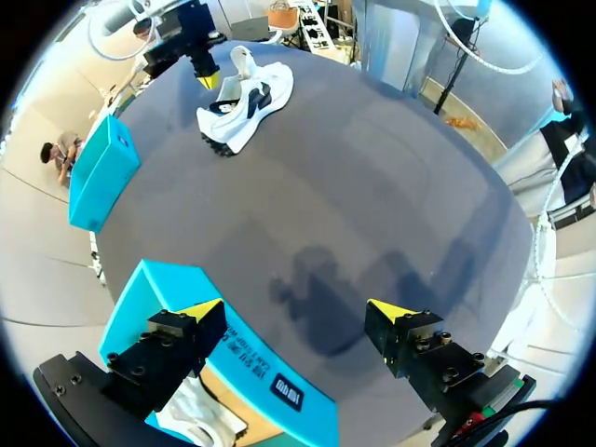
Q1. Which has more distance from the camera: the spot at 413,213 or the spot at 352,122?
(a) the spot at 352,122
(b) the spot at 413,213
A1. (a)

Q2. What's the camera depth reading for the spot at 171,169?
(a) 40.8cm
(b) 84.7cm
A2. (a)

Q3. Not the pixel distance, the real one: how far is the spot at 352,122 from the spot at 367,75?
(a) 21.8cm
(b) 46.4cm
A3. (a)

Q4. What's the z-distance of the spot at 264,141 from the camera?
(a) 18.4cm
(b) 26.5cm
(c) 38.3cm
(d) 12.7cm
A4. (c)

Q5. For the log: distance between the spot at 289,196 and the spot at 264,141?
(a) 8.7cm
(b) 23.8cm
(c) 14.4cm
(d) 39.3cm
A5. (c)

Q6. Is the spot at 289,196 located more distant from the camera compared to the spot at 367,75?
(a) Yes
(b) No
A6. (b)

